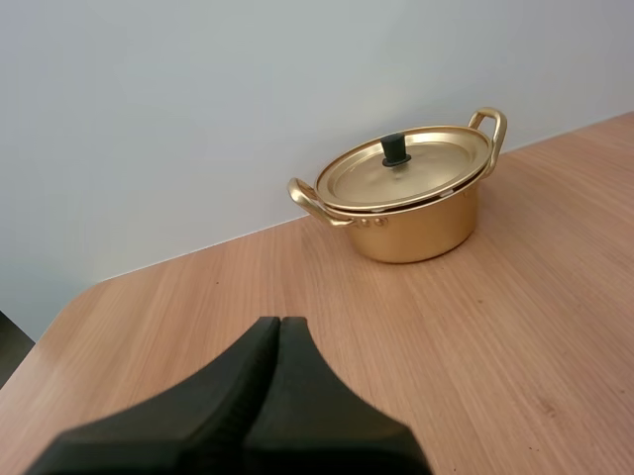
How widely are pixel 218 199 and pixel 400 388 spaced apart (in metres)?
0.329

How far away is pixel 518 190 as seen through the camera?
0.404 meters

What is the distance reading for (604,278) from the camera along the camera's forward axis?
0.276 m

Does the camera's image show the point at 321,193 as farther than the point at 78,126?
No

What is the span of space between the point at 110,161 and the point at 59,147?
0.053 meters

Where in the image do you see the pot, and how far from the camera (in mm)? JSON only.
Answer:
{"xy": [415, 213], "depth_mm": 315}

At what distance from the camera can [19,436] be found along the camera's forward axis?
319 millimetres

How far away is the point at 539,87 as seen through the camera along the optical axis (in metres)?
0.456

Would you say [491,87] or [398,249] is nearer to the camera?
[398,249]

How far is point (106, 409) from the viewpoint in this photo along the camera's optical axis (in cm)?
31.6

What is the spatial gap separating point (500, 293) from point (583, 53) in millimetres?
338

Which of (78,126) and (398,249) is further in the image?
(78,126)

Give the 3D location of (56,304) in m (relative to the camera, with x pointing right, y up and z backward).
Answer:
(-0.369, -0.094, -0.527)

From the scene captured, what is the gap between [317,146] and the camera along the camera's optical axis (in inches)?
18.28

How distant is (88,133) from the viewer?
0.422 meters

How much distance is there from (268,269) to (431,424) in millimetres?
243

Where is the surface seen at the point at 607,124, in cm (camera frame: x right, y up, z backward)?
(34.8, 13.8, -46.7)

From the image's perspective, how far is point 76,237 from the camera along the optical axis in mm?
483
